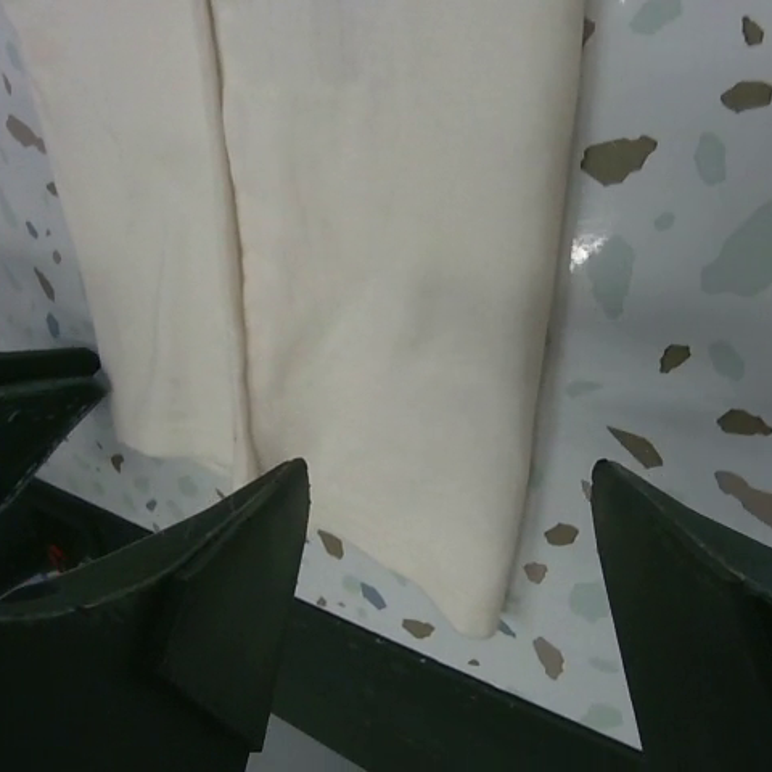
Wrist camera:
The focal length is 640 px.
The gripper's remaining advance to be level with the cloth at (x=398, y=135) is 9.6cm.
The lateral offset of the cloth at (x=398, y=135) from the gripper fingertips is 1.6cm to the left.
